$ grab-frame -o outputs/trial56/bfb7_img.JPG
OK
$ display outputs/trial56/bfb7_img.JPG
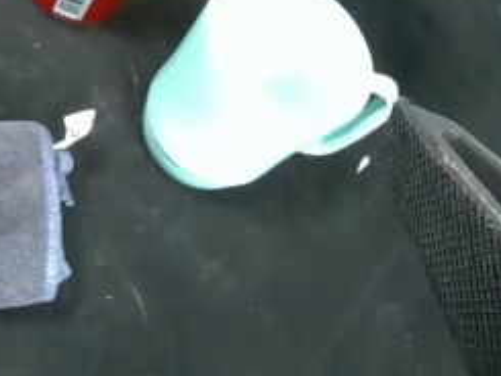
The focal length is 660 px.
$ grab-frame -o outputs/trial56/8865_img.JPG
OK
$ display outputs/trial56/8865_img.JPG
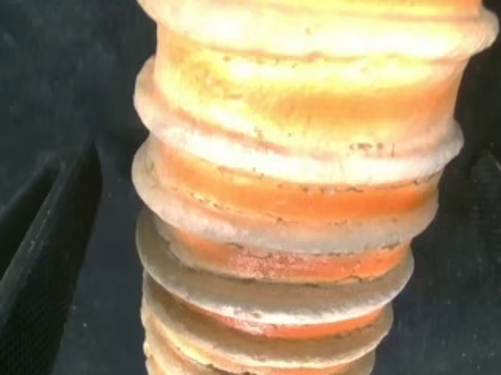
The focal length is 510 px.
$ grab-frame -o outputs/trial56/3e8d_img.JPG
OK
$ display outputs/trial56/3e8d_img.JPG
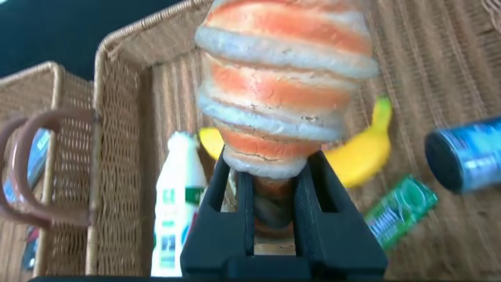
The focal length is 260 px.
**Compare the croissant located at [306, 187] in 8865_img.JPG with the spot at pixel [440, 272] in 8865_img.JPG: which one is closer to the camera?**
croissant located at [306, 187] in 8865_img.JPG

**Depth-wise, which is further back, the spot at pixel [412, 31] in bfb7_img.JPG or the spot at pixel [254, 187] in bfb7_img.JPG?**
spot at pixel [412, 31] in bfb7_img.JPG

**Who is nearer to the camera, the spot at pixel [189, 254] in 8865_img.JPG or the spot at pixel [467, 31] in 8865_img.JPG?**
spot at pixel [467, 31] in 8865_img.JPG

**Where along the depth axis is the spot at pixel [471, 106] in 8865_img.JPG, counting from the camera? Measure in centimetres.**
11.4

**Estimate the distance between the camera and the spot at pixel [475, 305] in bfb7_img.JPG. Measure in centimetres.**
11.0

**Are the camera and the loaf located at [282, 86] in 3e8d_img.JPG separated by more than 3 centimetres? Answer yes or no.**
yes

